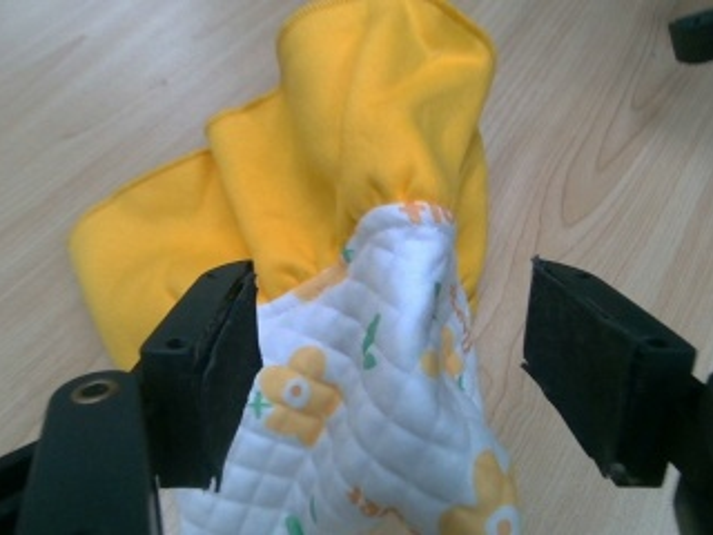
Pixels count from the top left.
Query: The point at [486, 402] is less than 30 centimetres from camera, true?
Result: Yes
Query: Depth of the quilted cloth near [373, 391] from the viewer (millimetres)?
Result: 119 millimetres
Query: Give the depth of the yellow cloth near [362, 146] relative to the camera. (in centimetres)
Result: 13.4 centimetres
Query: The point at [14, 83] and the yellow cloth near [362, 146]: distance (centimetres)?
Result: 22.7 centimetres
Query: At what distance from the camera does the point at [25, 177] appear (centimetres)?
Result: 22.5 centimetres
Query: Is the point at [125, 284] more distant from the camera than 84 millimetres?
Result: Yes
